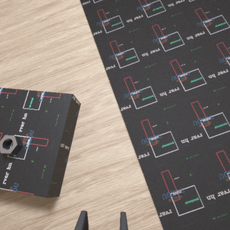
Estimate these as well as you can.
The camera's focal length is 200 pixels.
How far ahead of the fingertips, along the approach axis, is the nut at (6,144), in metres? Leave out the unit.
0.223
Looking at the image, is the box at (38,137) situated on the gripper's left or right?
left
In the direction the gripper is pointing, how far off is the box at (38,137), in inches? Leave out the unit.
9.2
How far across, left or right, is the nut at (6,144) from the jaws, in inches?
left: 8.0
